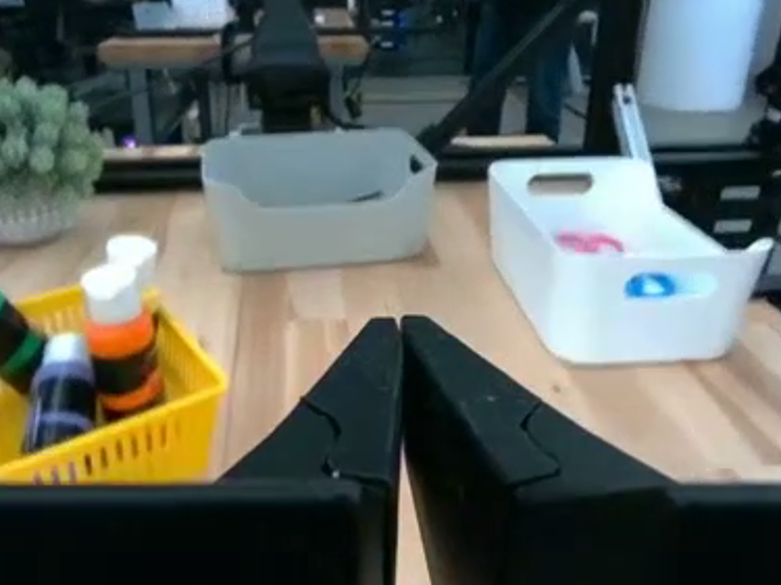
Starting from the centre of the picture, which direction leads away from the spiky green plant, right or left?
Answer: right
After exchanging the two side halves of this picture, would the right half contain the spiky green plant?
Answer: yes
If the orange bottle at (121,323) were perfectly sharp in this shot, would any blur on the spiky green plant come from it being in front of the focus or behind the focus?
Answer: behind the focus
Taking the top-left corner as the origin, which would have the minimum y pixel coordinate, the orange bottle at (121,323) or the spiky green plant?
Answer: the spiky green plant
